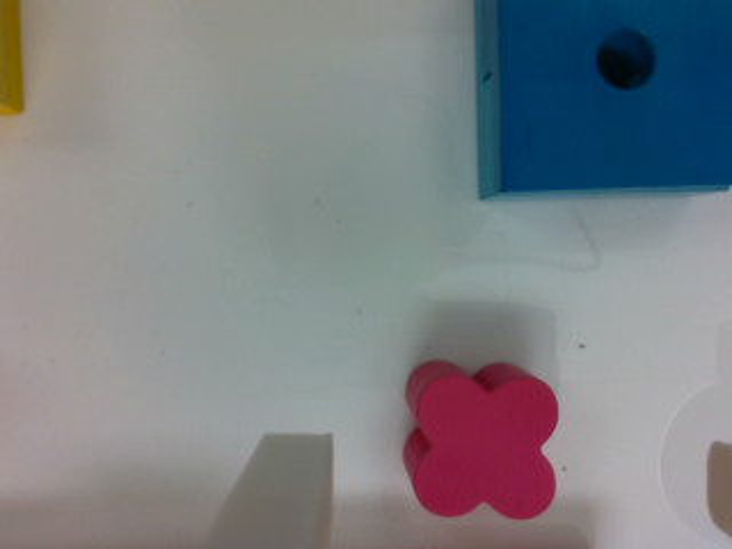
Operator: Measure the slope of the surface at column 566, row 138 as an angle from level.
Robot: Approximately 1°
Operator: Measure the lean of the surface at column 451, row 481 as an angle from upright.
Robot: Approximately 89°
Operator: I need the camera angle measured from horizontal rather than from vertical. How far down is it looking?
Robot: Approximately 87°
